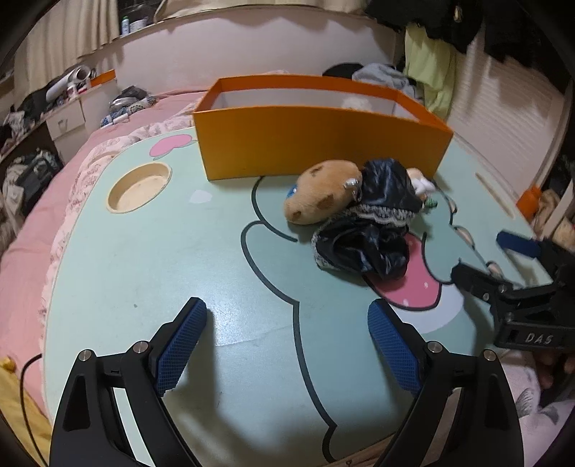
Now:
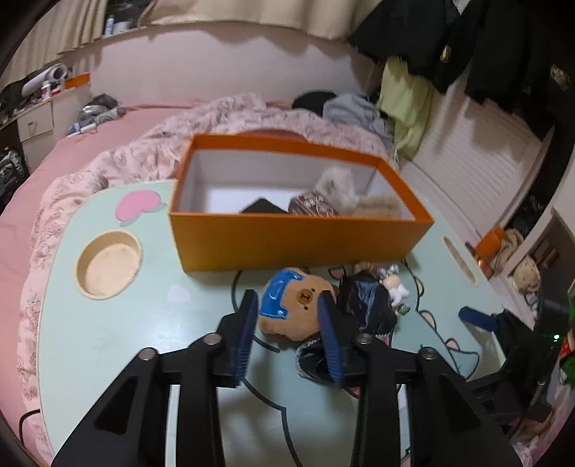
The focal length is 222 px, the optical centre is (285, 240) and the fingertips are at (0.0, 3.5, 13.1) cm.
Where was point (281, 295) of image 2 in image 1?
[298, 179]
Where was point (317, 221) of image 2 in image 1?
[331, 113]
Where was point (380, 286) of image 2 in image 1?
[395, 164]
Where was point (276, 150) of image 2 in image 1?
[297, 86]
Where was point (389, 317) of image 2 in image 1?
[411, 193]
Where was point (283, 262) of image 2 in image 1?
[303, 165]
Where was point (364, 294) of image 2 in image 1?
[379, 170]
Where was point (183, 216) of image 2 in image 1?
[206, 112]
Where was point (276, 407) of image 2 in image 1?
[289, 301]
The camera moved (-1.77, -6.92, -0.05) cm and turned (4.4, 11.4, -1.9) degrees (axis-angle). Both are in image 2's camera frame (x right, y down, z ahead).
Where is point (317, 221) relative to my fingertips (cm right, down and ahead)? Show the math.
Same point in image 1: (331, 113)
Lens distortion: too large to triangulate
Depth by eye ≈ 15.0 cm
Right of the camera = (x - centre x) · depth / focal length = (317 - 285) · 15.0 / 222 = 2.2 cm
Down from the camera = (y - centre y) · depth / focal length = (221 - 240) · 15.0 / 222 = -1.3 cm
From the fingertips = (right, down, depth) - fingertips = (2.2, -1.3, 15.0) - (0.0, 3.5, 13.1) = (2.2, -4.8, 1.9) cm
If I closed now, would that point be between the fingertips? no
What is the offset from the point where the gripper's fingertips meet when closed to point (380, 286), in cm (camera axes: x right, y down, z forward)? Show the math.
Same point in image 1: (395, 164)
Lens distortion: too large to triangulate
Depth by eye ≈ 14.0 cm
Right of the camera ≈ 6.5 cm
Down from the camera ≈ 3.2 cm
From the fingertips = (right, down, depth) - fingertips = (6.5, 3.2, 14.0) - (0.0, 3.5, 13.1) = (6.5, -0.3, 0.9) cm
If I closed now, would that point be between the fingertips? no
